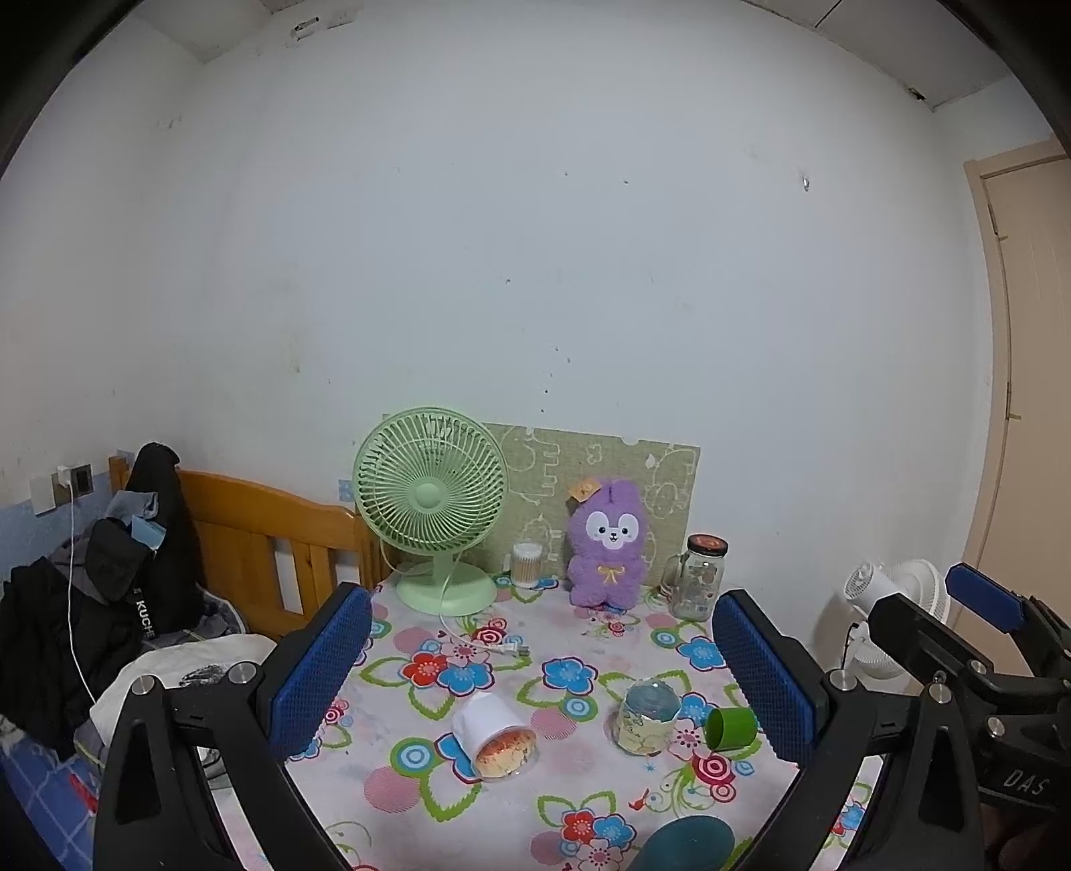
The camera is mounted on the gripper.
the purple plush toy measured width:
13 centimeters
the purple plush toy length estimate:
22 centimeters
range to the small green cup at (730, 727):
35 centimeters
